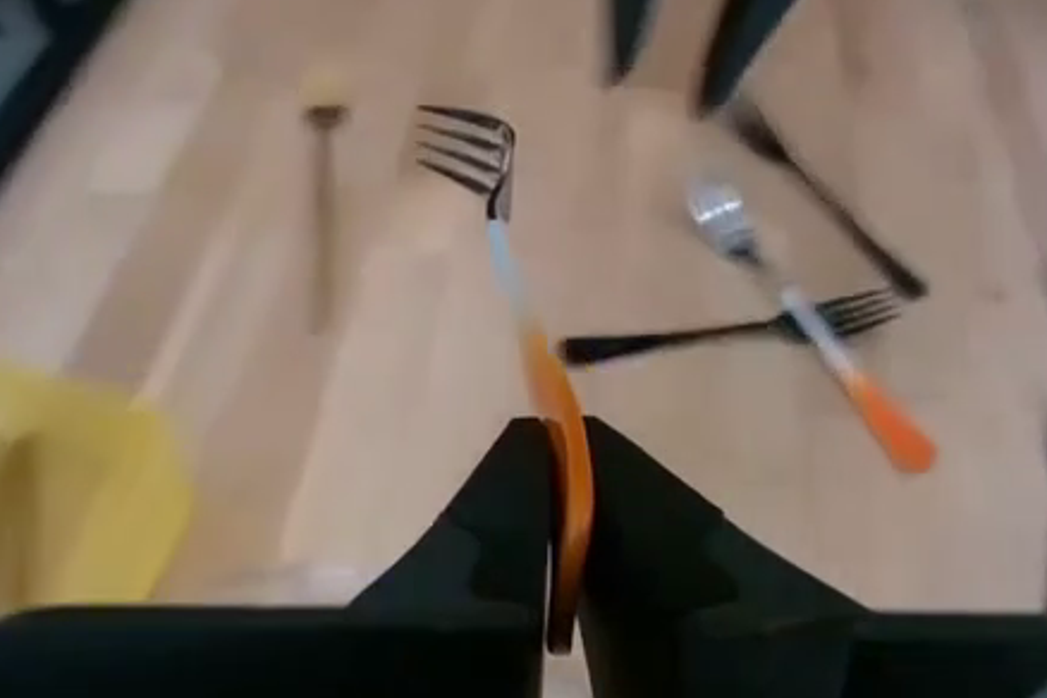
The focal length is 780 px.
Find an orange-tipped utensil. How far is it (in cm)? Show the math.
Pixel: (718, 209)
Endpoints: (697, 185), (920, 469)
Size in the image = √((920 - 697)² + (469 - 185)²) = 361 px
True size ≈ 19.7 cm
Depth = focal length × true size / size in the image = 780 × 19.7 / 361 = 42.6 cm
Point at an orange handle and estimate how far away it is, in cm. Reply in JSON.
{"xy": [909, 448], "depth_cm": 36.8}
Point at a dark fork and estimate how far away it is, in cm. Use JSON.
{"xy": [856, 314], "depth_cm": 41.3}
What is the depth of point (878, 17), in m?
0.555
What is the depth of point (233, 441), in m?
0.380
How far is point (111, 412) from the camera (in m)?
0.326
